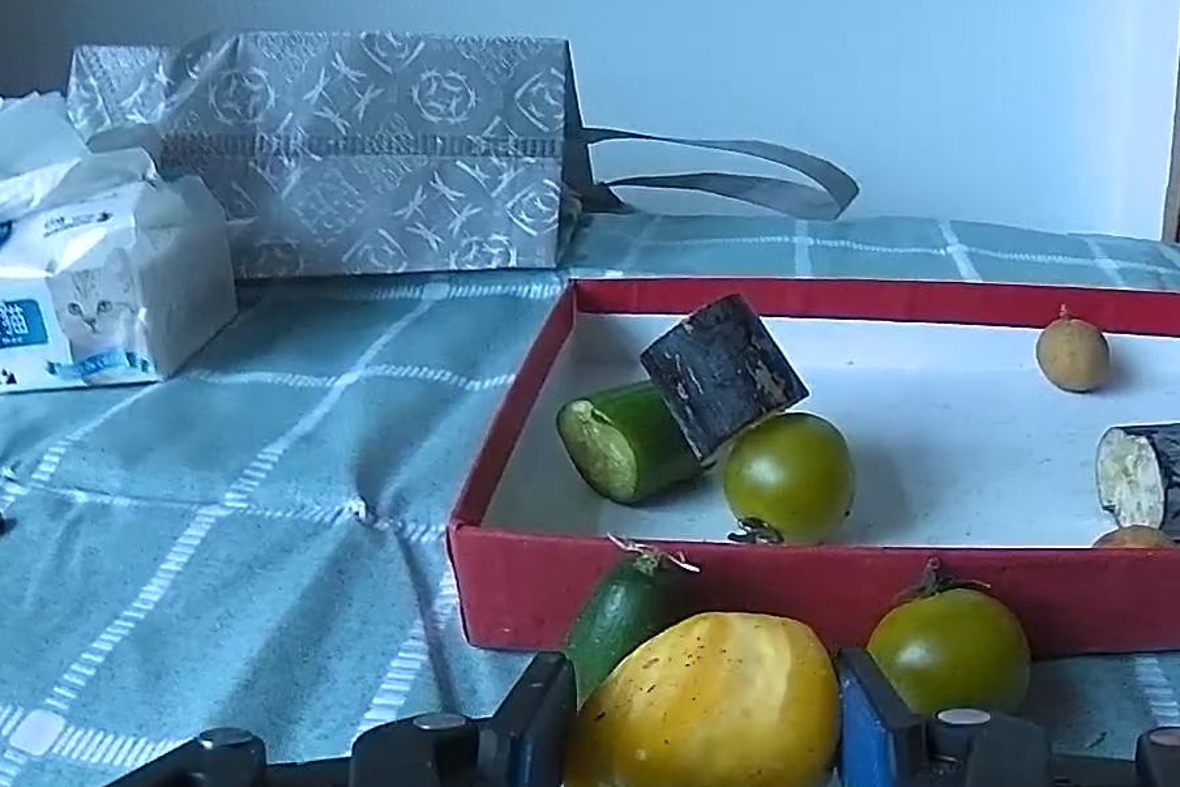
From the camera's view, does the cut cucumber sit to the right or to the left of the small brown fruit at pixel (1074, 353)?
Left.
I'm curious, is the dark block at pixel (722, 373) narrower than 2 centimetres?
No.
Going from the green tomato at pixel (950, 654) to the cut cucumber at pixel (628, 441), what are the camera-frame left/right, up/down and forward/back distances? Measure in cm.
Left 7.0 centimetres, then up 4.2 centimetres, then forward 8.8 centimetres.
